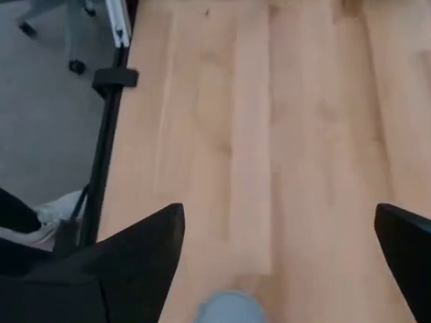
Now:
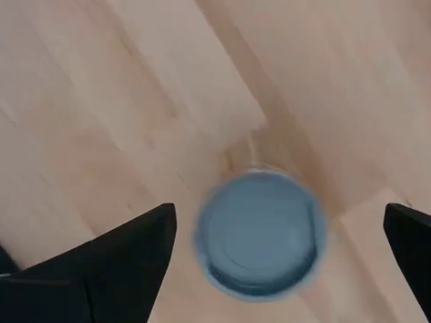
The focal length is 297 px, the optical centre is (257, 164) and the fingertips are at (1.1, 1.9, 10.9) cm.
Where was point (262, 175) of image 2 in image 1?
[248, 298]
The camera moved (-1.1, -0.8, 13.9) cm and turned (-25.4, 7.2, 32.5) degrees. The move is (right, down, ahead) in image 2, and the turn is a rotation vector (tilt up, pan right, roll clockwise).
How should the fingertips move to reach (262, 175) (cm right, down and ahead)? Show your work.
Match in image 1: (248, 298)
Lens distortion: small, but there's too little parallax to triangulate reliably
Depth by eye ≈ 14.0 cm
Right of the camera = (x - centre x) * depth / focal length = (262 - 257) * 14.0 / 297 = 0.2 cm
Down from the camera = (y - centre y) * depth / focal length = (175 - 164) * 14.0 / 297 = 0.5 cm
From the fingertips = (right, down, depth) - fingertips = (0.2, 0.5, 14.0) - (1.1, 1.9, 10.9) = (-0.9, -1.4, 3.1) cm
Between the fingers? no
